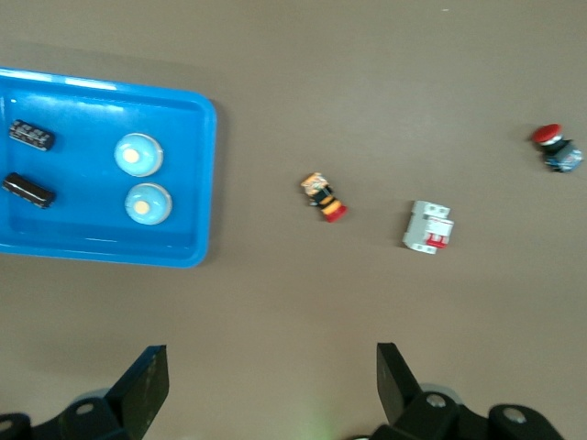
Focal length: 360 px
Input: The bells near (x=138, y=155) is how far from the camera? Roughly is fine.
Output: 50 cm
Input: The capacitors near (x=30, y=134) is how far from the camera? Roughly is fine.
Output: 50 cm
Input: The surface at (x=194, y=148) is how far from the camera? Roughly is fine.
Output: 54 cm
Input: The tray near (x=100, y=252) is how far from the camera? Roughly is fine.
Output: 54 cm
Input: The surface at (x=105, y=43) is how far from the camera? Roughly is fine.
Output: 51 cm
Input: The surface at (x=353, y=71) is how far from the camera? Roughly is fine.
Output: 54 cm
